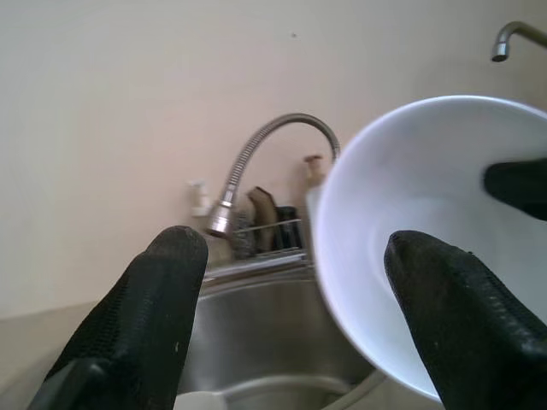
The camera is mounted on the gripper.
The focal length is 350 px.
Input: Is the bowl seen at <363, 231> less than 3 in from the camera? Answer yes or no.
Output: no
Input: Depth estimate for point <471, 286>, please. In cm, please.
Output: About 6.7 cm from the camera.
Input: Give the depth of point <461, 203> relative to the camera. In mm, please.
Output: Depth: 189 mm.
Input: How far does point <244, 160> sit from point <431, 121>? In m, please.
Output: Somewhere around 0.310 m.
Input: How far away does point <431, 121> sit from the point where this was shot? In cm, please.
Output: The camera is 16.0 cm from point <431, 121>.
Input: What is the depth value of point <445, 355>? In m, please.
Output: Maybe 0.072 m.
